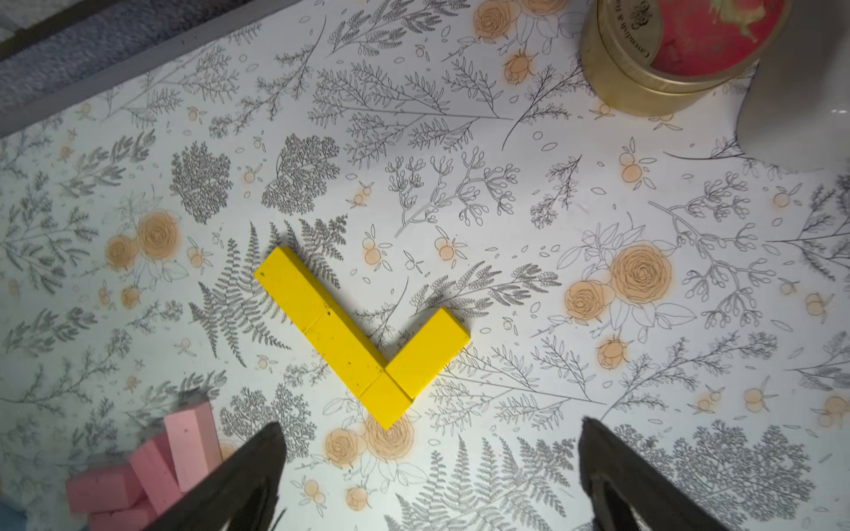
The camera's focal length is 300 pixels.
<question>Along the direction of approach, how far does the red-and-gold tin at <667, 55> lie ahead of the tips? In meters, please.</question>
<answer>0.142 m.</answer>
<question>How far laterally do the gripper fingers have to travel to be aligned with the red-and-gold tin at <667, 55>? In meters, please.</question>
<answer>0.135 m right.</answer>
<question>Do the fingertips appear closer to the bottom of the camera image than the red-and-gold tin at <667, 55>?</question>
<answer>Yes.</answer>
